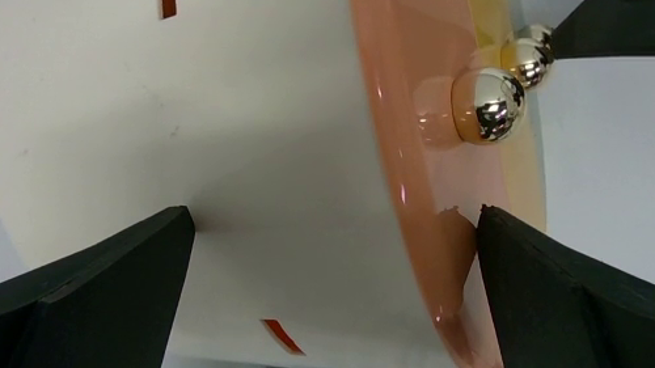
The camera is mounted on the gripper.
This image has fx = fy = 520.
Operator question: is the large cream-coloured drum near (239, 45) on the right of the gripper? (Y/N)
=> N
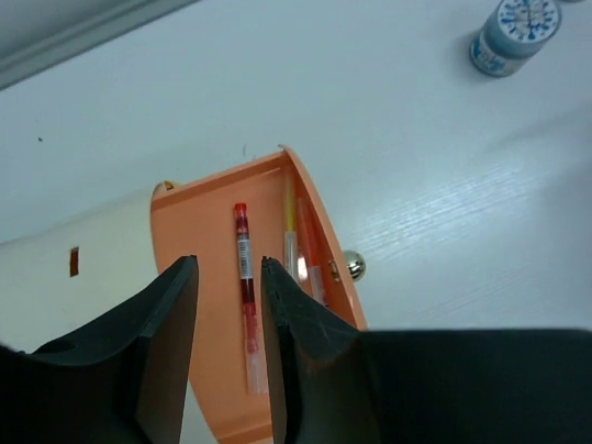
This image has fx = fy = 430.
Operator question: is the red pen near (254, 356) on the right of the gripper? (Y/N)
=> Y
